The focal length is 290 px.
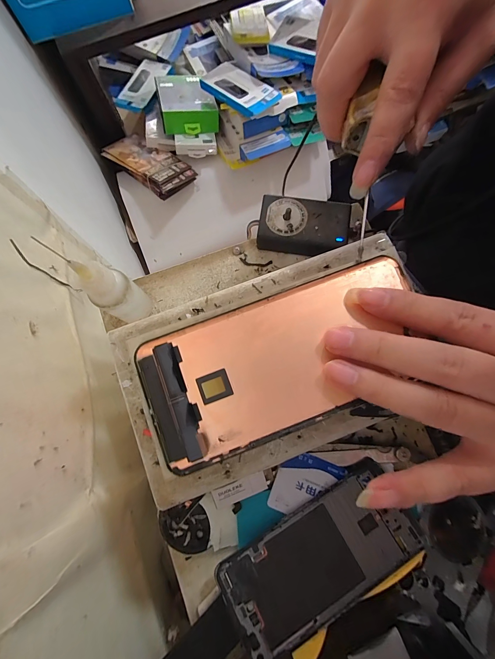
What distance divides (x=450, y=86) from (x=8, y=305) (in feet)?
1.207

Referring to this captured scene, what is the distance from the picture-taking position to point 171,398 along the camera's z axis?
0.515 feet

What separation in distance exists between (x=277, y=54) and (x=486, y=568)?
39.68 inches

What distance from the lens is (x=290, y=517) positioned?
245 mm

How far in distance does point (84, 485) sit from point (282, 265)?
29.4 cm

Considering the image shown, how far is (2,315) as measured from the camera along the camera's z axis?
0.251 m

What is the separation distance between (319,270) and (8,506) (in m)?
0.282

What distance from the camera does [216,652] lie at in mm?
244

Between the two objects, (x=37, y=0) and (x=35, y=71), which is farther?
(x=35, y=71)

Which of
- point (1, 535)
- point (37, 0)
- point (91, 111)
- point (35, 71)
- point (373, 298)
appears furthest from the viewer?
point (91, 111)

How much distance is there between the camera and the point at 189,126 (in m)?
0.740

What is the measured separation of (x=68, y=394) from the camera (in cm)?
30.2

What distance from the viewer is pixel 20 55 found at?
572 mm

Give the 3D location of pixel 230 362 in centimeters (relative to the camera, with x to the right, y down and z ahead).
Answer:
(-0.9, 1.8, 16.1)

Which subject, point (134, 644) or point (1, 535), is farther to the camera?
point (134, 644)

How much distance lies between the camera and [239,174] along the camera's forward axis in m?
0.811

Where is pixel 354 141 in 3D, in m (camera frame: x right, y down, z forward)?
(0.070, -0.123, 0.190)

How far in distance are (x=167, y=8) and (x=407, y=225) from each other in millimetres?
699

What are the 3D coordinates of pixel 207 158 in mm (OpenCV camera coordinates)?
(-106, -457, 772)

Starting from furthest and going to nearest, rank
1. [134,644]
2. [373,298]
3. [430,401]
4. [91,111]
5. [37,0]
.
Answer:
[91,111], [37,0], [134,644], [373,298], [430,401]

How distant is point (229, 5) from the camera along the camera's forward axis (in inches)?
24.65

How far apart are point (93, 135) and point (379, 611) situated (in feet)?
3.411

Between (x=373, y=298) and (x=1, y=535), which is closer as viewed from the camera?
(x=373, y=298)
